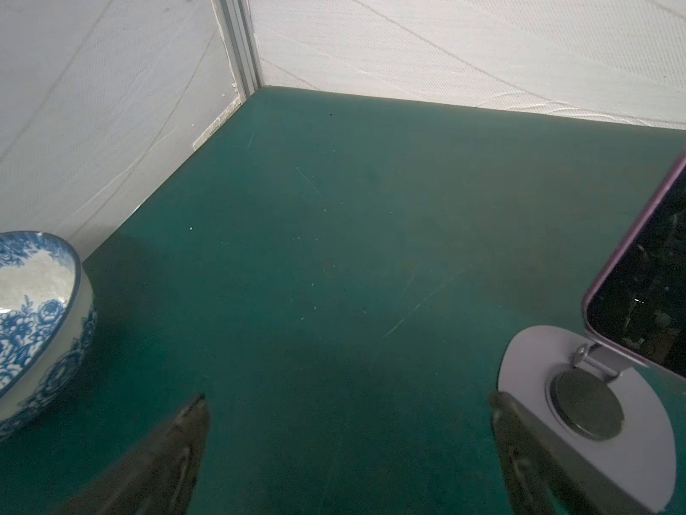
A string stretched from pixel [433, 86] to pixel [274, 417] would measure 15.1 in.
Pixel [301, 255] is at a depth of 8.9 in.
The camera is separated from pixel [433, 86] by 14.2 in.
